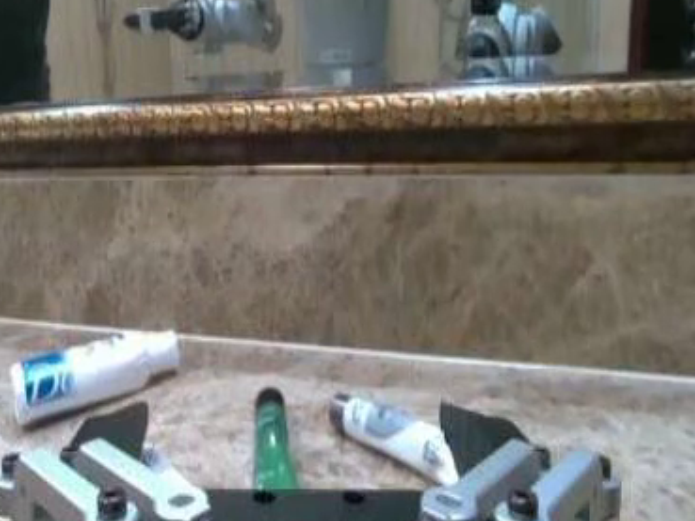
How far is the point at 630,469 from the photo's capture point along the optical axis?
425 millimetres

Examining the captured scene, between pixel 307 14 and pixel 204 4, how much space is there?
0.733 feet

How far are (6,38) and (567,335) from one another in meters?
1.617

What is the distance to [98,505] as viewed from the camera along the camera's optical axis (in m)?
0.119

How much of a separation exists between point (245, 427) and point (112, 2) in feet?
7.334

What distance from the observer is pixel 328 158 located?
530 mm

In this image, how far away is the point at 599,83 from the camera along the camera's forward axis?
47.0cm

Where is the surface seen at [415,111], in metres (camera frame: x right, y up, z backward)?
(0.052, 0.089, -0.496)

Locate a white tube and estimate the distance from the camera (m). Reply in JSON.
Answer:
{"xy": [394, 437], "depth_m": 0.426}

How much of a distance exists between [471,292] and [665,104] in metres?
0.171

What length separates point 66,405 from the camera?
481mm

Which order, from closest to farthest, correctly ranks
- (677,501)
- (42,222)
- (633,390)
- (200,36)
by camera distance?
(677,501) < (633,390) < (42,222) < (200,36)

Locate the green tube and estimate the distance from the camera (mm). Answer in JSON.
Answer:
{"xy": [272, 437], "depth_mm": 421}

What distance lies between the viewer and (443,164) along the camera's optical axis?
0.511m

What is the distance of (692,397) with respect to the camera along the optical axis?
1.590ft

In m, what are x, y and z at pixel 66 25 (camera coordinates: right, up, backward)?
(-1.037, 0.652, -2.123)

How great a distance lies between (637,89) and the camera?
465 millimetres

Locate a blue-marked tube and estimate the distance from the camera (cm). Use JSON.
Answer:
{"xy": [95, 373], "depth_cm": 49.1}

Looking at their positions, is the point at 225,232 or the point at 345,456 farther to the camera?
the point at 225,232

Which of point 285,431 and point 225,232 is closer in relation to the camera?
point 285,431
